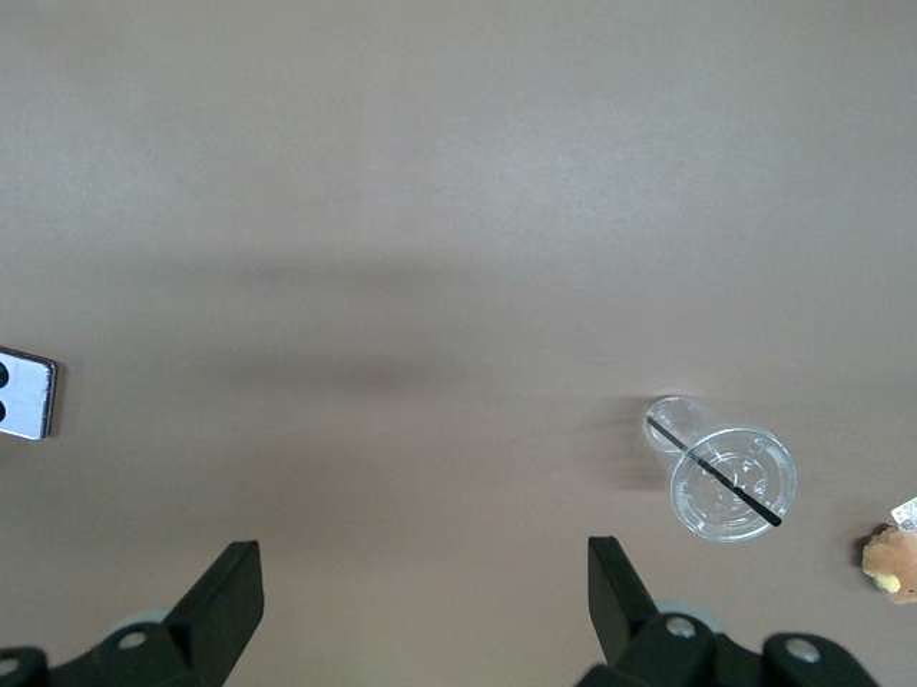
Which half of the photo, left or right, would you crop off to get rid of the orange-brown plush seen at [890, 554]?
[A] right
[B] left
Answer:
A
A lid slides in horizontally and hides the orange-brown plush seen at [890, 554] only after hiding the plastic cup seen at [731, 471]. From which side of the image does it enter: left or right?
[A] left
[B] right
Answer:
A
